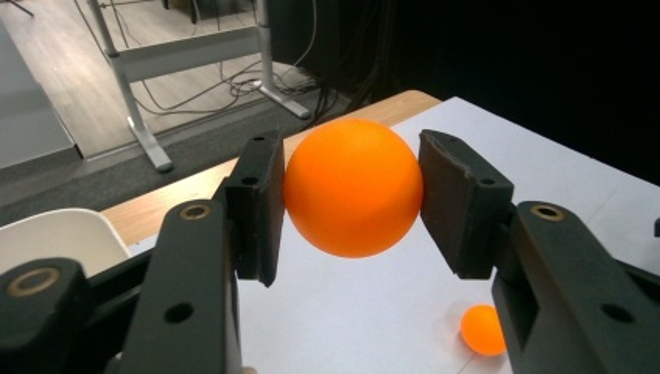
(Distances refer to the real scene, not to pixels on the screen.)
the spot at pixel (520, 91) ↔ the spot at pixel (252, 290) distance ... 1.24m.
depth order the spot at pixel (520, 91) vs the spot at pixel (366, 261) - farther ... The spot at pixel (520, 91).
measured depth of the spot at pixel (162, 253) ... 0.06m.
